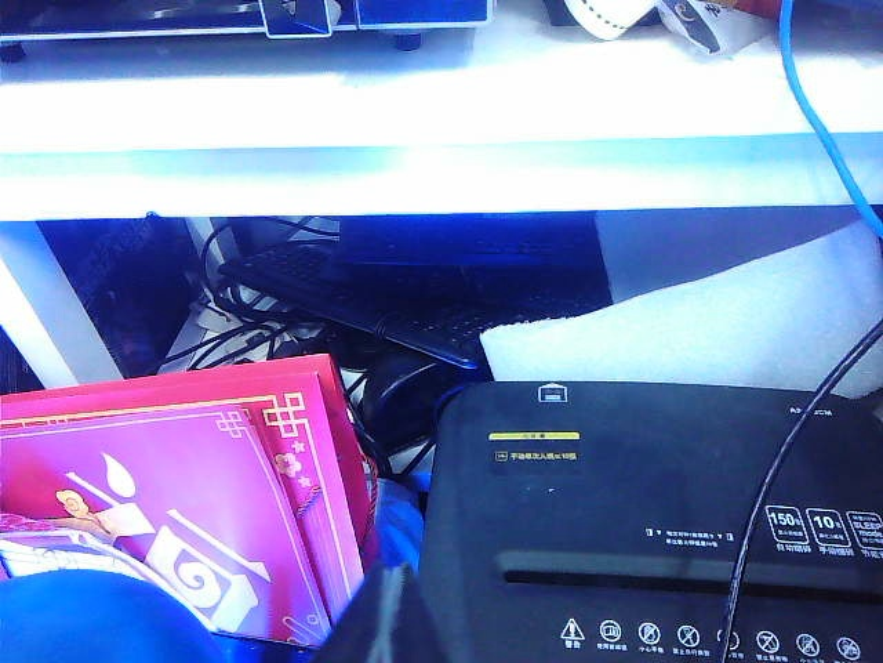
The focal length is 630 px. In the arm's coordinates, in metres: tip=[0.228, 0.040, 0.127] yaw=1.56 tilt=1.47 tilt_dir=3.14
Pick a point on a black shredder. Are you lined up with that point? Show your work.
Black shredder: pixel (664, 525)
Going straight down, the gripper lands: below the image
Offset right in the image ≈ 0.128 m
Offset up in the image ≈ 0.201 m
Image right, in the arm's axes = (cos(yaw), sin(yaw)) = (cos(1.56), sin(1.56)) = (0.011, 1.000)
Image up, in the arm's axes = (-sin(yaw), cos(yaw)) = (-1.000, 0.011)
Move = offset right * image right + offset up * image up = 0.128 * (0.011, 1.000) + 0.201 * (-1.000, 0.011) = (-0.200, 0.130) m
Target = tip + move = (0.228, 0.040) + (-0.200, 0.130) = (0.028, 0.170) m
Length of the move = sqrt((-0.200)^2 + 0.130^2) = 0.239 m
Lined up (within 0.02 m)? 0.239 >= 0.02, so no
